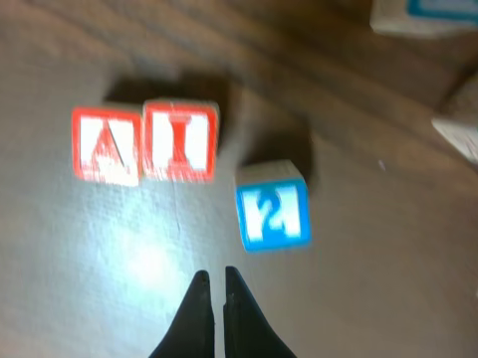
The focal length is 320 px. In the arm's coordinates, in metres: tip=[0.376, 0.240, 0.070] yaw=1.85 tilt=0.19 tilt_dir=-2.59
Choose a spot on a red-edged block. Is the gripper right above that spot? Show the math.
Red-edged block: pixel (180, 122)
Going straight down, the gripper lands at: (215, 207)
Gap right in the picture: about -0.013 m
Gap up in the picture: about 0.046 m
Picture right, in the arm's axes = (cos(yaw), sin(yaw)) = (cos(1.85), sin(1.85)) = (-0.276, 0.961)
Picture up, in the arm's axes = (-sin(yaw), cos(yaw)) = (-0.961, -0.276)
Move = gap right * picture right + gap up * picture up = -0.013 * (-0.276, 0.961) + 0.046 * (-0.961, -0.276) = (-0.041, -0.025) m
Goal = tip + move = (0.376, 0.240) + (-0.041, -0.025) = (0.335, 0.215) m
Length of the move = sqrt((-0.041)^2 + (-0.025)^2) = 0.048 m
Lined up (within 0.02 m)? 0.048 >= 0.02, so no
